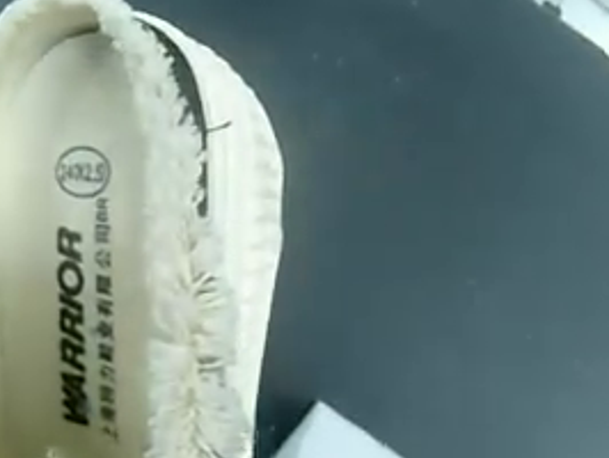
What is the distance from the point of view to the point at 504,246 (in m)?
0.335

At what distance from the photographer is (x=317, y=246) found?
35.8 cm

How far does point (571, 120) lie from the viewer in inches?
12.73

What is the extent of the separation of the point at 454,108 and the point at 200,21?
20.9 cm

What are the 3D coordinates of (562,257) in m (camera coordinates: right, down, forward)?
(0.195, 0.015, 0.327)

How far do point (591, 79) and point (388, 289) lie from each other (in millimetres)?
237

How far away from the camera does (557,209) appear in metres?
0.327

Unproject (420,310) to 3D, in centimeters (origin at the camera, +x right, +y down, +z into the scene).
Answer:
(8.6, 5.7, 34.7)

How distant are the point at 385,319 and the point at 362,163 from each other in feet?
0.374

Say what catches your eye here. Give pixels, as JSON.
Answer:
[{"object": "shoe", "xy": [207, 262]}, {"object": "cream printed insole", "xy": [53, 308]}]

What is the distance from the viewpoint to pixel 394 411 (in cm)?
35.0

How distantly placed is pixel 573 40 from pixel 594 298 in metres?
0.197

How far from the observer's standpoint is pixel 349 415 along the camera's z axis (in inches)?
14.02

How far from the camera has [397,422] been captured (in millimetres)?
350

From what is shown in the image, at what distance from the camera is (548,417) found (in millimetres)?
329
